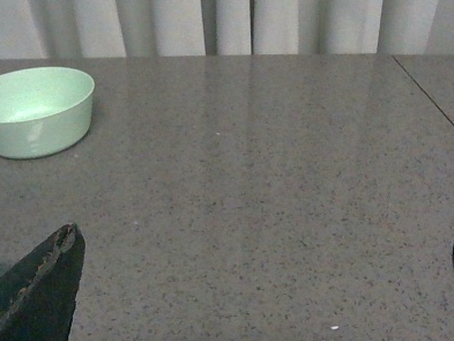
Is the green bowl @ 52,121 to the right or left of the gripper in the image?
left
After the gripper moves 50 cm in its pointing direction, are the fingertips beyond the point level with the green bowl @ 52,121? (yes/no)
yes
